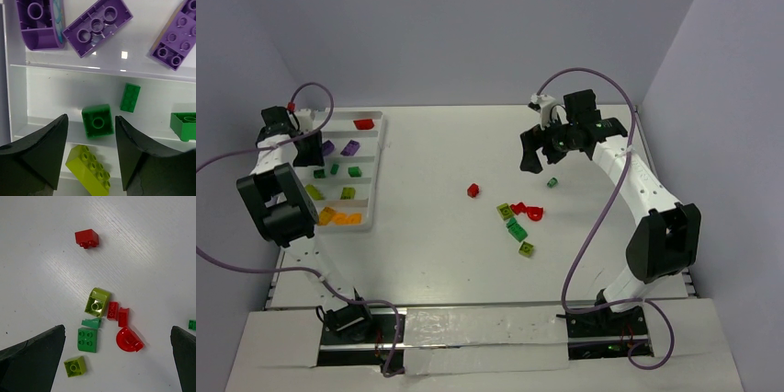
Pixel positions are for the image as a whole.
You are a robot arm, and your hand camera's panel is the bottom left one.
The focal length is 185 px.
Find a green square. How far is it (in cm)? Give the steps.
Pixel: (87, 339)
Opposite edges: (86, 351), (88, 327)
Size in pixels = √((88 − 86)² + (351 − 327)²) = 24 px
True size ≈ 4.6 cm
Distance from the camera = focal length × true size / size in pixels = 185 × 4.6 / 24 = 35.5 cm
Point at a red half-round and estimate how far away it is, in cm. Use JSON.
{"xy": [128, 340], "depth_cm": 32.6}
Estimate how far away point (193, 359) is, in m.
0.10
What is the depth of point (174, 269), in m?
0.32
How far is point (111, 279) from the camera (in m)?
0.34
